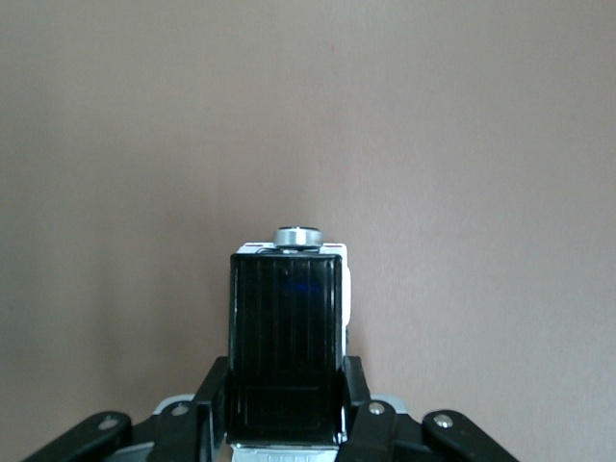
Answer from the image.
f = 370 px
Between pixel (x=600, y=393) and the black roof at pixel (x=286, y=333), the one lying at greater depth is pixel (x=600, y=393).
In this image, the depth of pixel (x=62, y=27) is roughly 19.9cm.
Judging by eye, pixel (x=449, y=77) is 19.5cm from the camera.
